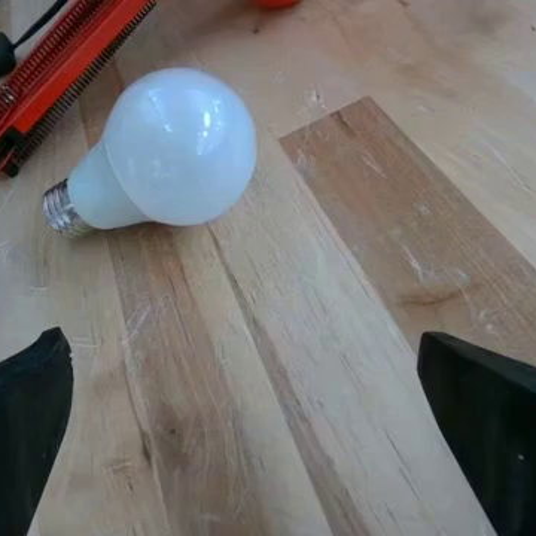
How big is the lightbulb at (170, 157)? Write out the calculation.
Physical span ≈ 6.9 cm
Edges: (118, 226), (226, 85)
Apparent span = √((226 - 118)² + (226 - 85)²) = 178 px
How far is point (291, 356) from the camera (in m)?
0.156
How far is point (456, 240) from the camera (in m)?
0.158
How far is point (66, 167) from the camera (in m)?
0.258
